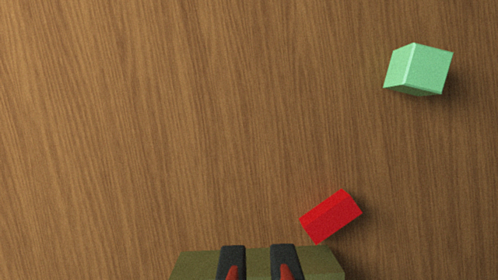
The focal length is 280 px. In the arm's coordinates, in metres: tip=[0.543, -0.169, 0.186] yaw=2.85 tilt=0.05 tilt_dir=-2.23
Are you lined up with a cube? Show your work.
Cube: pixel (418, 70)
Going straight down, the gripper lands at: (249, 173)
Offset right in the picture ≈ 0.137 m
Offset up in the picture ≈ 0.086 m
Picture right, in the arm's axes = (cos(yaw), sin(yaw)) = (cos(2.85), sin(2.85)) = (-0.958, 0.287)
Picture up, in the arm's axes = (-sin(yaw), cos(yaw)) = (-0.287, -0.958)
Move = offset right * picture right + offset up * picture up = 0.137 * (-0.958, 0.287) + 0.086 * (-0.287, -0.958) = (-0.156, -0.043) m
Target = tip + move = (0.543, -0.169) + (-0.156, -0.043) = (0.387, -0.212) m
Length of the move = sqrt((-0.156)^2 + (-0.043)^2) = 0.162 m
Lined up (within 0.02 m)? 0.162 >= 0.02, so no
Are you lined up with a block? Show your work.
Block: pixel (330, 216)
Going straight down, the gripper lands at: (249, 173)
Offset right in the picture ≈ 0.069 m
Offset up in the picture ≈ -0.037 m
Picture right, in the arm's axes = (cos(yaw), sin(yaw)) = (cos(2.85), sin(2.85)) = (-0.958, 0.287)
Picture up, in the arm's axes = (-sin(yaw), cos(yaw)) = (-0.287, -0.958)
Move = offset right * picture right + offset up * picture up = 0.069 * (-0.958, 0.287) + (-0.037) * (-0.287, -0.958) = (-0.055, 0.055) m
Target = tip + move = (0.543, -0.169) + (-0.055, 0.055) = (0.488, -0.114) m
Length of the move = sqrt((-0.055)^2 + 0.055^2) = 0.078 m
Lined up (within 0.02 m)? 0.078 >= 0.02, so no
